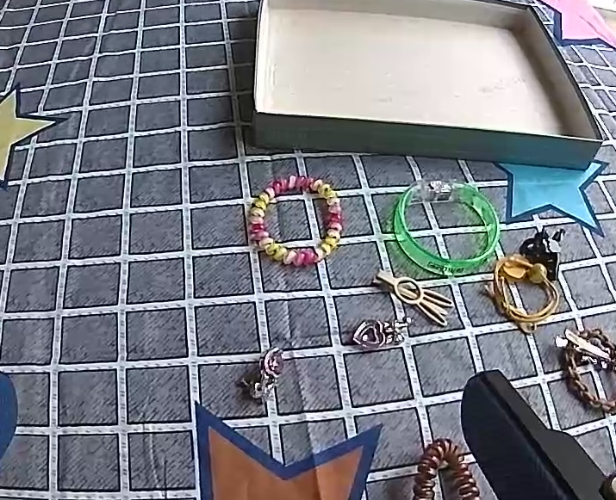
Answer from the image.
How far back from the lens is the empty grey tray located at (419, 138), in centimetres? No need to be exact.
39 cm.

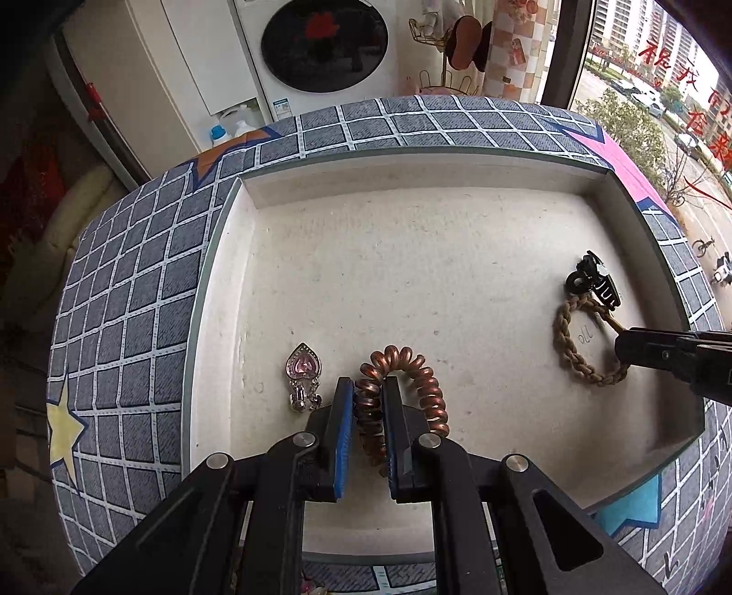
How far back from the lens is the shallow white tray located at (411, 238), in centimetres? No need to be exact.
16 cm.

